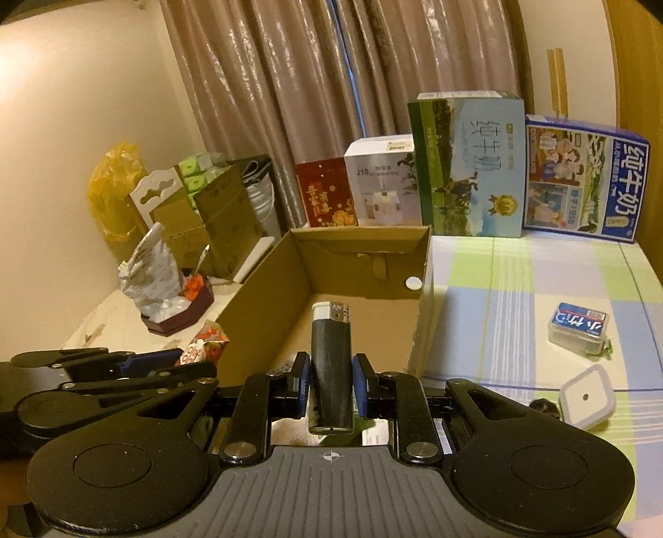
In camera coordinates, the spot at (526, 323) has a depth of 0.38 m.
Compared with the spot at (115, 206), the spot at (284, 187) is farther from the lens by 0.49 m.
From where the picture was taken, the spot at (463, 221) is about 0.55 m away.
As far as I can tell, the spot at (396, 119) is 1.29 m from the camera.
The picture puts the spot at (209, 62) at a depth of 1.36 m.
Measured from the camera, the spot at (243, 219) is 1.38 m away.
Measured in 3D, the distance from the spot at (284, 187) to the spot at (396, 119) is 0.72 m.
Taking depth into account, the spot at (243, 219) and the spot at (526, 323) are 1.26 m apart.
